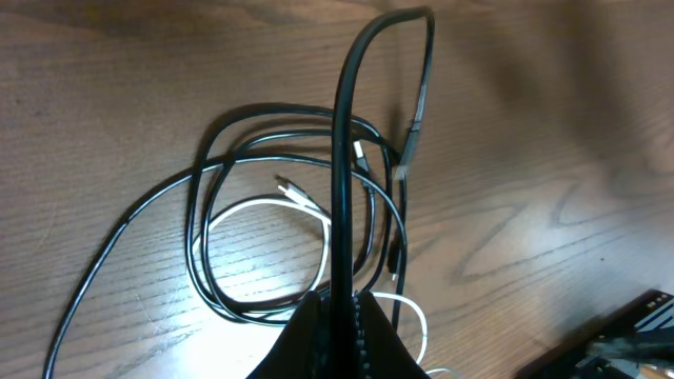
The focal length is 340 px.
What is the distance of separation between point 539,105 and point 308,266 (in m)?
0.271

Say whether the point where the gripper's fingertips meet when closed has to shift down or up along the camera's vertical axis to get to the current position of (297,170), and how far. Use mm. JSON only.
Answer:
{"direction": "up", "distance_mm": 48}

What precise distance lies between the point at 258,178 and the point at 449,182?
16.4cm

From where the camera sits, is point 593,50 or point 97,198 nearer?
point 97,198

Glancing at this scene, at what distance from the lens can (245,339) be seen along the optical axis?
0.785 feet

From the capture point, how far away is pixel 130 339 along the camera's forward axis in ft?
0.680

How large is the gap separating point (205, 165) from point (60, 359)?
13.7 cm

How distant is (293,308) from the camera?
0.252 meters

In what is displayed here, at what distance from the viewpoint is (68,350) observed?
0.638ft

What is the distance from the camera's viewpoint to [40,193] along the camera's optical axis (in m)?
0.178

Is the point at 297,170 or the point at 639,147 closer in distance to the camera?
the point at 297,170

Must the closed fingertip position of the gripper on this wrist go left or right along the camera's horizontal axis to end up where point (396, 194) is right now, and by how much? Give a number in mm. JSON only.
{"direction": "right", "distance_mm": 46}

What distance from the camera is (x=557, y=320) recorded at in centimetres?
40.0

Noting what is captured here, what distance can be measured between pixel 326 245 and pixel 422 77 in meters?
0.151

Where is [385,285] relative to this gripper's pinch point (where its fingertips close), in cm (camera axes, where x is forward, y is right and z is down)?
(19.0, 3.9, 4.6)

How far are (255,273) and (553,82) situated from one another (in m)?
0.331

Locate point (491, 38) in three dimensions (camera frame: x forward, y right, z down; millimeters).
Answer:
(293, 130, -131)

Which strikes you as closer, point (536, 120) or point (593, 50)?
point (536, 120)

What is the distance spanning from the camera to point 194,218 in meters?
0.213

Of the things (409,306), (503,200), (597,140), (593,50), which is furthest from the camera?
(597,140)

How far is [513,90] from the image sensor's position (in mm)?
313

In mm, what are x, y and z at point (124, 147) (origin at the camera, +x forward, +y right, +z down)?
(191, -121, -24)

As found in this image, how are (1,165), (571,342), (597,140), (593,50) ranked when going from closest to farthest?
(1,165) → (593,50) → (597,140) → (571,342)

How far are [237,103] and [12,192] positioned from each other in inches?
4.87

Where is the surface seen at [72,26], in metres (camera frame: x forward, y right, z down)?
(0.173, -0.137, -0.083)

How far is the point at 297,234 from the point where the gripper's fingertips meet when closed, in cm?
15.2

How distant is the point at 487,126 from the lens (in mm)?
306
